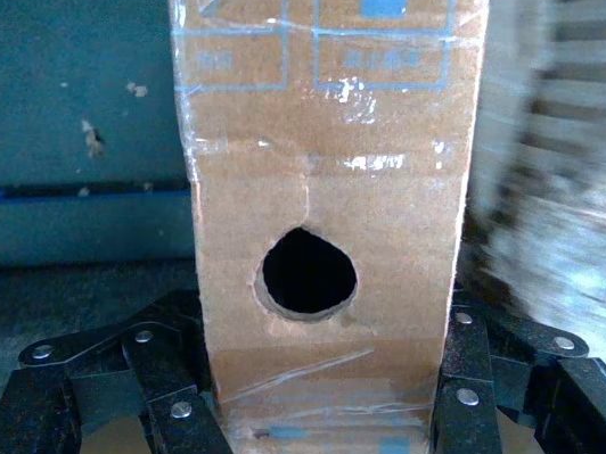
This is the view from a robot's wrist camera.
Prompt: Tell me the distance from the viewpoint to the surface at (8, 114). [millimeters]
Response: ~285 mm

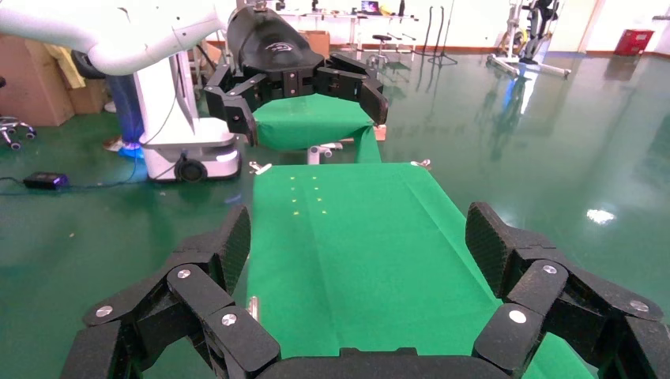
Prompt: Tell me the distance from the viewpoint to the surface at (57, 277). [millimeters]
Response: ~1362 mm

